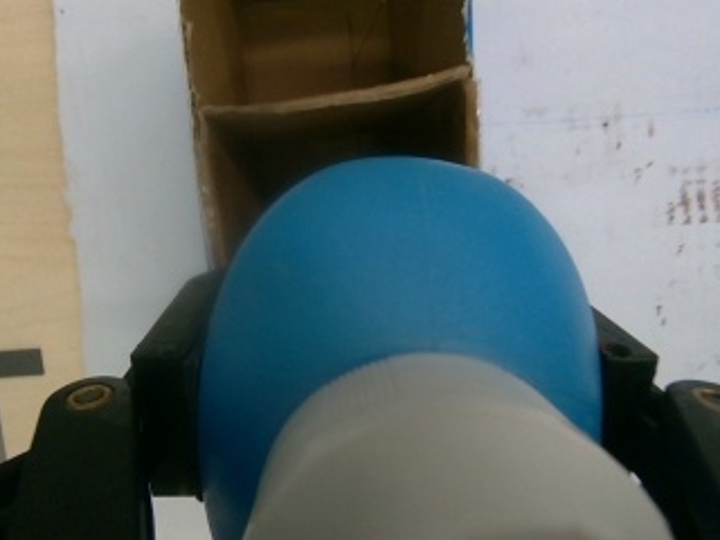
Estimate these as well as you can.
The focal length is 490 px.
Where along the depth axis is the spot at pixel (109, 77), counting from the camera in mm? Reply in plain English. Estimated at 325mm.
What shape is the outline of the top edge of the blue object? It is a smooth, rounded curve, like a dome.
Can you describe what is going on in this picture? A black gripper has its two jaws on either side of a blue bottle-like object with a whitish cap. Beyond it is an open cardboard box with a divider inside. The surface around them is mostly white, with some reddish-brown marks on the right and light wood on the left.
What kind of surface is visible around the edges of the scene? A white surface, with light wood at the left.
delta depth the cardboard divider at (340, 100) vs the blue bottle at (397, 293) in mm? Reply in plain English. That's about 103mm.
